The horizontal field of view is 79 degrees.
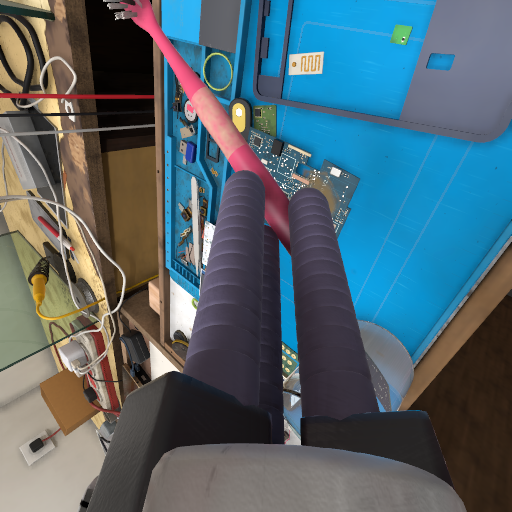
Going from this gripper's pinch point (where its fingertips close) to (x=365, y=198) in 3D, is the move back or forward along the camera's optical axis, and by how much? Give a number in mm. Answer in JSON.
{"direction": "forward", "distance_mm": 71}

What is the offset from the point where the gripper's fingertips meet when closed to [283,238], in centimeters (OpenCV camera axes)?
(0.5, 1.6, -0.1)

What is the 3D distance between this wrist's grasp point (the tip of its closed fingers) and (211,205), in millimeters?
177

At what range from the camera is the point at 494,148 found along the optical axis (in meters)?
0.157

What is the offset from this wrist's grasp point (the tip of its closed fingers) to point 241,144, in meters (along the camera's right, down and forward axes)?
(-0.013, -0.027, -0.001)

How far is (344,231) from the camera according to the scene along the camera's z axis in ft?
0.751

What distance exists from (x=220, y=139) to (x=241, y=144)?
11mm

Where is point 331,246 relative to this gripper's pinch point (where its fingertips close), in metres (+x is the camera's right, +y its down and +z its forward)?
(0.018, 0.020, -0.039)

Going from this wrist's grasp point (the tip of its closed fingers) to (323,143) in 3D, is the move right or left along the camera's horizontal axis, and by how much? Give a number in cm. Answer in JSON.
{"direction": "right", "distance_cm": 4.0}

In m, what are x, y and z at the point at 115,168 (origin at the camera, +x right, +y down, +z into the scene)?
(-0.208, -0.130, 0.455)

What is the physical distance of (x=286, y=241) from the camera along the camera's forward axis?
137 millimetres

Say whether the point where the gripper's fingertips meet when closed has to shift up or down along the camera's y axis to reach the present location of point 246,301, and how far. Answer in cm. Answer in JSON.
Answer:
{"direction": "down", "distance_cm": 3.4}

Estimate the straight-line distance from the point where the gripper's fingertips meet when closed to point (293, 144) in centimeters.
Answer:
11.1

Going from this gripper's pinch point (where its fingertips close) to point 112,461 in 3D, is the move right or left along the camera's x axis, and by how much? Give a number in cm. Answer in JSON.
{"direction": "left", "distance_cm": 2.9}

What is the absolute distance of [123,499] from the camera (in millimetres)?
40

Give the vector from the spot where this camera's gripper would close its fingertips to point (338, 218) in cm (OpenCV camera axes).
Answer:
(5.4, -0.4, 8.8)

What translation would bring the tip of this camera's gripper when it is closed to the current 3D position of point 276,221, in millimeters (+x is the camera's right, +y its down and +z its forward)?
(2, 8, -2)

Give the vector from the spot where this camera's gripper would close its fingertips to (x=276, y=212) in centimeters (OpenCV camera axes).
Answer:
(0.2, 0.4, -0.3)

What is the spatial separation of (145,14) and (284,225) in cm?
12.1
